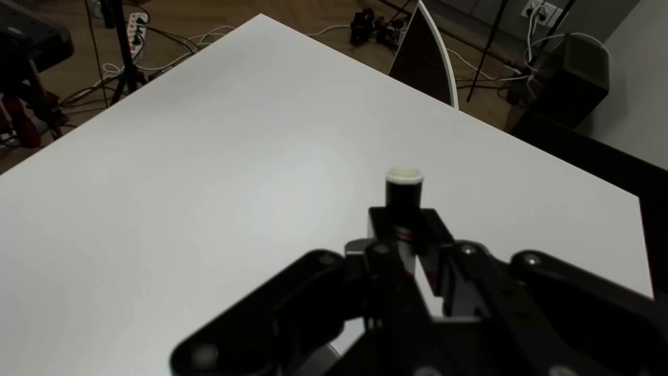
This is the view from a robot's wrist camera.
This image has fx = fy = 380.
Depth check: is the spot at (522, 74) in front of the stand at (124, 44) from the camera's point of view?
No
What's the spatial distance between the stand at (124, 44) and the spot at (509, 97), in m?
2.013
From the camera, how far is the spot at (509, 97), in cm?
224.6
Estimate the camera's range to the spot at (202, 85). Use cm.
60.1
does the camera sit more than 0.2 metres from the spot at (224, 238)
Yes
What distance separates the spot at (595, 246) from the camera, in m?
0.584
